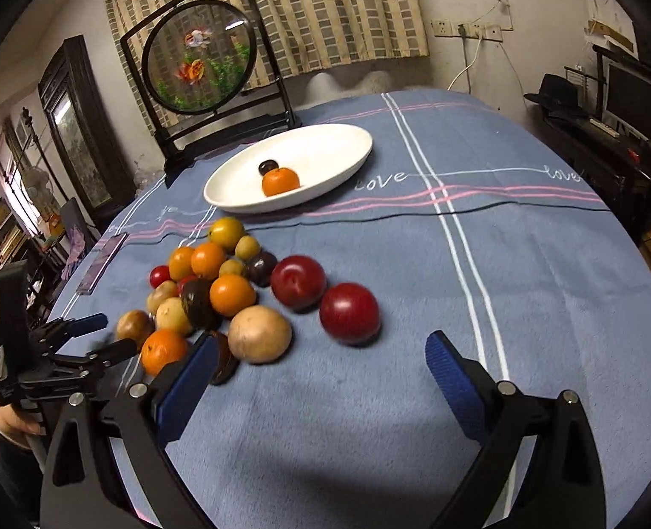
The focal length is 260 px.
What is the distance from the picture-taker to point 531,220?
0.18 meters

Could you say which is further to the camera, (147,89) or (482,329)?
(147,89)

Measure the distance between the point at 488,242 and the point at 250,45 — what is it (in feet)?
1.86

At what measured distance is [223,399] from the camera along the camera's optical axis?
0.16 m

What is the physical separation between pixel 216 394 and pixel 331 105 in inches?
26.93

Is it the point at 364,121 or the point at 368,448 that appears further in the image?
the point at 364,121

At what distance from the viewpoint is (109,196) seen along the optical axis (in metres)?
1.24

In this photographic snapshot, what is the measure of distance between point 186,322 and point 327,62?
1.07 metres

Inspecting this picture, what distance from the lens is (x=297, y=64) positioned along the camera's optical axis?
2.779 ft

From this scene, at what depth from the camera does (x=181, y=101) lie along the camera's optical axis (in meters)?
0.47

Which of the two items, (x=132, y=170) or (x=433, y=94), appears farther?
(x=132, y=170)

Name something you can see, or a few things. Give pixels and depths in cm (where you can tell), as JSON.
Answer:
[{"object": "black stand", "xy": [199, 55], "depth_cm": 39.1}, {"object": "red plum", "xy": [349, 312], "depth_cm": 15.1}, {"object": "thin black cable", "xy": [506, 203]}, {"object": "tan fruit", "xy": [259, 333], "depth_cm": 16.1}, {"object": "small dark fruit", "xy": [267, 167]}, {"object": "white plate", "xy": [349, 163]}]

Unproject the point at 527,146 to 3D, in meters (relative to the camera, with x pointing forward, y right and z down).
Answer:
(0.273, 0.303, -0.176)

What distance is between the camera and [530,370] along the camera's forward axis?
0.368 ft

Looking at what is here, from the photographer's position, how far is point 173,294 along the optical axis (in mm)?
224

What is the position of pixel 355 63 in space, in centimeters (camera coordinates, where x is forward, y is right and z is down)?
(87.7, 13.0, -86.4)

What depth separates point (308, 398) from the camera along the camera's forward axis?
0.488 feet

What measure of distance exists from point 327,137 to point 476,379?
423mm
